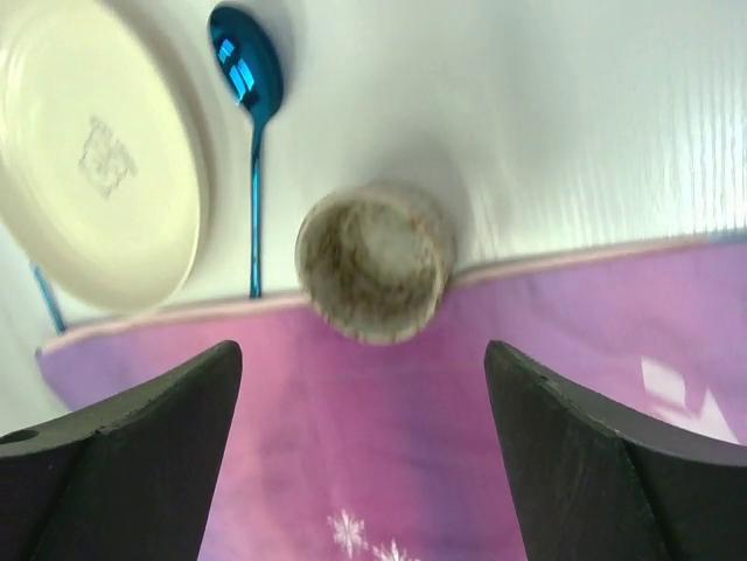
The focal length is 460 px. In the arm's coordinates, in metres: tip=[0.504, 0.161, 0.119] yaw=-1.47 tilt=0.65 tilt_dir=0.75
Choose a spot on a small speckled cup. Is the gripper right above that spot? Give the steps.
Small speckled cup: pixel (375, 244)
Going straight down, the gripper lands at: (437, 268)
Error right in the picture ≈ -0.033 m
Error up in the picture ≈ 0.007 m
Picture right, in the arm's axes = (cos(yaw), sin(yaw)) = (cos(-1.47), sin(-1.47)) = (0.101, -0.995)
Picture up, in the arm's axes = (-sin(yaw), cos(yaw)) = (0.995, 0.101)
Move = error right · picture right + error up · picture up = -0.033 · (0.101, -0.995) + 0.007 · (0.995, 0.101) = (0.004, 0.034) m
New position = tip + move = (0.504, 0.161) + (0.004, 0.034) = (0.508, 0.195) m
Distance to move = √(0.004² + 0.034²) = 0.034 m
Lined up (within 0.02 m)? 0.034 ≥ 0.02, so no
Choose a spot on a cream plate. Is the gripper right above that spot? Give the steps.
Cream plate: pixel (105, 184)
Going straight down, the gripper lands at: (437, 268)
Error right in the picture ≈ -0.228 m
Error up in the picture ≈ 0.024 m
Picture right, in the arm's axes = (cos(yaw), sin(yaw)) = (cos(-1.47), sin(-1.47)) = (0.101, -0.995)
Picture up, in the arm's axes = (-sin(yaw), cos(yaw)) = (0.995, 0.101)
Move = error right · picture right + error up · picture up = -0.228 · (0.101, -0.995) + 0.024 · (0.995, 0.101) = (0.001, 0.229) m
New position = tip + move = (0.504, 0.161) + (0.001, 0.229) = (0.505, 0.390) m
Distance to move = √(0.001² + 0.229²) = 0.229 m
Lined up (within 0.02 m)? 0.229 ≥ 0.02, so no
